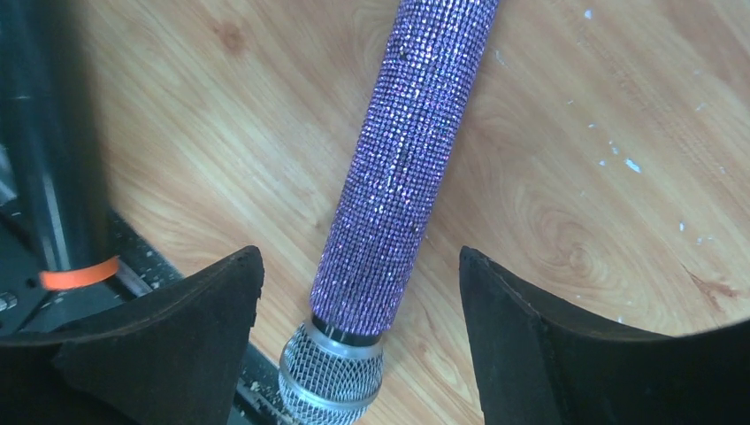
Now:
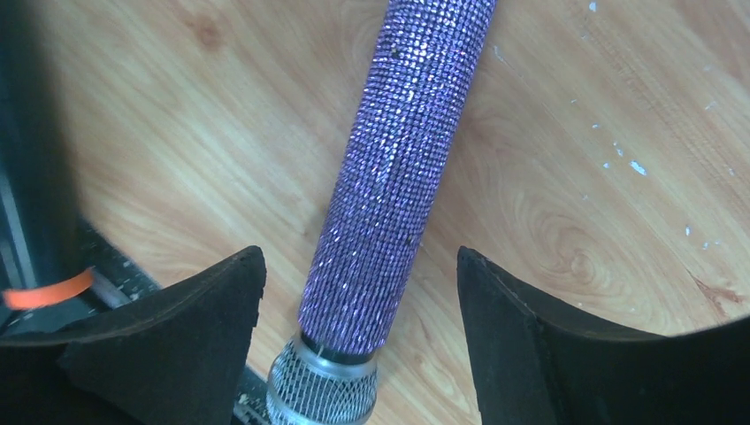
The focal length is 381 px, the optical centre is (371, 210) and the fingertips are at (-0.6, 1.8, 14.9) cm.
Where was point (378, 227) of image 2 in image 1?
[385, 215]
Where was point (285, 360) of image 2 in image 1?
[296, 342]
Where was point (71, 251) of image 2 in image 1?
[100, 240]
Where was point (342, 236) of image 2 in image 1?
[352, 224]
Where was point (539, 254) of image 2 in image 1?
[538, 247]
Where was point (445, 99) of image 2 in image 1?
[448, 97]
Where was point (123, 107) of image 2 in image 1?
[151, 105]
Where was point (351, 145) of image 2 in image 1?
[362, 140]
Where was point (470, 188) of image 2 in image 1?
[472, 182]
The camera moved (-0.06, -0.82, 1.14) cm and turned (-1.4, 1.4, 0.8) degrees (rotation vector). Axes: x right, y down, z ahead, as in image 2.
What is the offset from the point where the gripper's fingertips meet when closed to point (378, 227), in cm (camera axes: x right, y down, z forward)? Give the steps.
Same point in image 1: (385, 215)
Lens distortion: small
Without the rotation = (385, 215) rotated by (1.4, -1.4, -0.8) degrees = (376, 206)
Shift in y = 206 - 227 = -21 px
Pixels from centre = 206 - 210 = -4 px
Depth = (focal length · move down - pixels from centre · move ahead) / shift = (381 · (-0.82) - (-4) · 1.14) / (-21) = (-312.42 - (-4.56)) / (-21) = -307.86 / (-21) = 14.7 cm
Right of the camera = (x - centre x) · depth / focal length = (378 - 371) · 14.7 / 381 = 0.3 cm
Down from the camera = (y - centre y) · depth / focal length = (227 - 210) · 14.7 / 381 = 0.7 cm
From the fingertips = (right, down, depth) - fingertips = (0.3, 0.7, 14.7) - (-0.6, 1.8, 14.9) = (0.9, -1.1, -0.2) cm
Would closing now pinch that exact spot? maybe
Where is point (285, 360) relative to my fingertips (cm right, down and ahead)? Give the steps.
Same point in image 1: (296, 342)
Lens distortion: small
Without the rotation = (296, 342) rotated by (1.4, -1.4, -0.8) degrees = (289, 333)
Shift in y = 333 - 360 = -27 px
Pixels from centre = 333 - 210 = 123 px
Depth = (focal length · move down - pixels from centre · move ahead) / shift = (381 · (-0.82) - 123 · 1.14) / (-27) = (-312.42 - 140.22) / (-27) = -452.64 / (-27) = 16.8 cm
Right of the camera = (x - centre x) · depth / focal length = (285 - 371) · 16.8 / 381 = -3.8 cm
Down from the camera = (y - centre y) · depth / focal length = (360 - 210) · 16.8 / 381 = 6.6 cm
From the fingertips = (right, down, depth) - fingertips = (-3.8, 6.6, 16.8) - (-0.6, 1.8, 14.9) = (-3.2, 4.8, 1.9) cm
Would closing now pinch that exact spot? no
